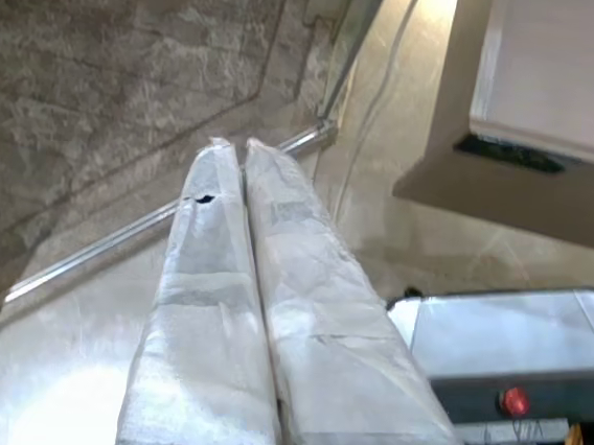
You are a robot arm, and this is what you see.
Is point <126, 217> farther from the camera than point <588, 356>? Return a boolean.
true
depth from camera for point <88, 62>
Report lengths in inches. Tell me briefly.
Roughly 38 inches from the viewpoint.
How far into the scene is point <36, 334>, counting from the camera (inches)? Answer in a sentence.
That's 35 inches.
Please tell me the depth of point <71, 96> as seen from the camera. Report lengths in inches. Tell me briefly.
Estimated at 38 inches.
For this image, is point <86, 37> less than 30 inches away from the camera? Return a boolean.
false
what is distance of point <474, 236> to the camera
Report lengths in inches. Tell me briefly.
Approximately 40 inches.
